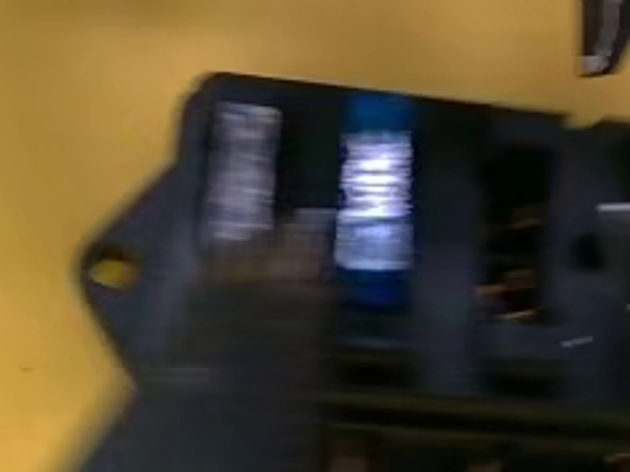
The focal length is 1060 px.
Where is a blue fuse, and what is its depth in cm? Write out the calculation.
Position in the image: (375, 206)
Endpoints: (373, 94), (373, 308)
Apparent span = 308 - 94 = 214 px
Actual span: about 2.4 cm
Distance = focal length * actual span / apparent span = 1060 * 2.4 / 214 = 11.9 cm
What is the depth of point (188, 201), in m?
0.111
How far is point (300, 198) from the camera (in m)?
0.113
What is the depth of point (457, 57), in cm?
15.5
